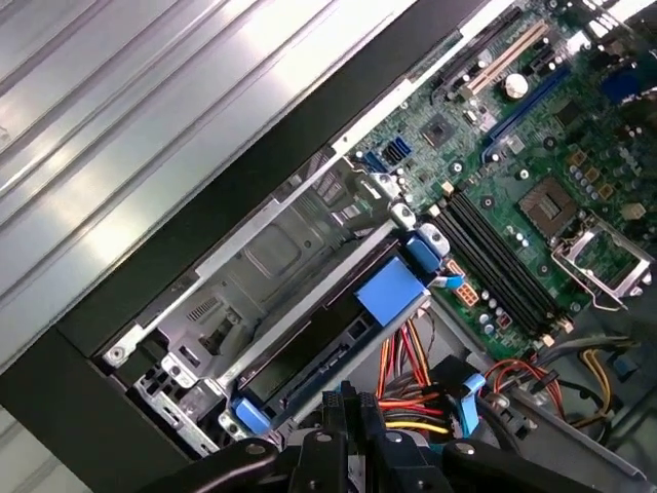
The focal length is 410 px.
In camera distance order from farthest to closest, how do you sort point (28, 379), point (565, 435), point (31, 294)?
point (31, 294) → point (565, 435) → point (28, 379)

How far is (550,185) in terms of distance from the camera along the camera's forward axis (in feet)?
1.10

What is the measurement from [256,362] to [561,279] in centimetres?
28.1

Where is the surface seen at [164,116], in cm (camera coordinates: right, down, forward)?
(-13.3, -11.0, 32.7)

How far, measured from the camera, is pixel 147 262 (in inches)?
6.20

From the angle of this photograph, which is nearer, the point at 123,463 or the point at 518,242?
the point at 123,463

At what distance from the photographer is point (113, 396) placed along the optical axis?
0.517 feet

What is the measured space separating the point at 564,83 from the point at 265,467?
377 millimetres

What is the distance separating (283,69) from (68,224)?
215 millimetres

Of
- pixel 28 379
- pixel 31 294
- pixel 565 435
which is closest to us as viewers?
pixel 28 379

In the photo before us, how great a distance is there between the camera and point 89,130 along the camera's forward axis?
321 millimetres

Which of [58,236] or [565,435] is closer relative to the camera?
[565,435]

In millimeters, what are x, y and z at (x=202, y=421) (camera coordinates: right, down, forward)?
(-55, 74, 176)

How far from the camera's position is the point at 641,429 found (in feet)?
1.12

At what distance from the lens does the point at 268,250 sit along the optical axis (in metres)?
0.33

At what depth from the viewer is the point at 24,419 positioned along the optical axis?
15.5 cm

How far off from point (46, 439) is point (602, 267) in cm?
39.6

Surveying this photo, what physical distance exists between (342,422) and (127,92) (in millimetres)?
316

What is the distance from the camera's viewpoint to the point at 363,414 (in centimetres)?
12.9

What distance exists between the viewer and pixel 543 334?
32.3 centimetres

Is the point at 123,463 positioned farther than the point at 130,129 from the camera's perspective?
No

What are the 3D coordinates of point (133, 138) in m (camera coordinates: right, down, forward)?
(-0.157, -0.092, 0.325)
